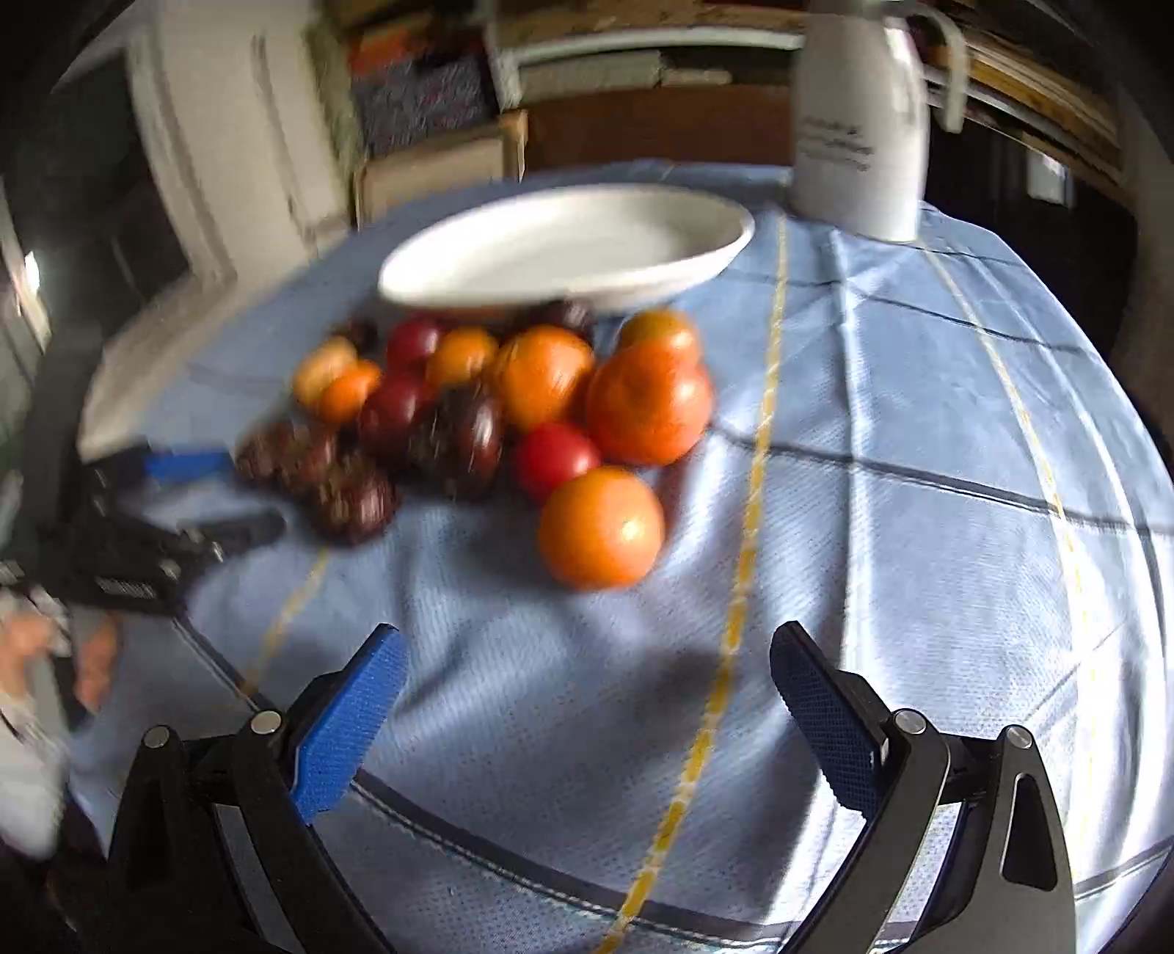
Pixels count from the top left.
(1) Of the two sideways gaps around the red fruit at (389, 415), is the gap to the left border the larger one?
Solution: No
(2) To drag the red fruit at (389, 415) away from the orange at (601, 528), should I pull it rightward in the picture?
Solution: No
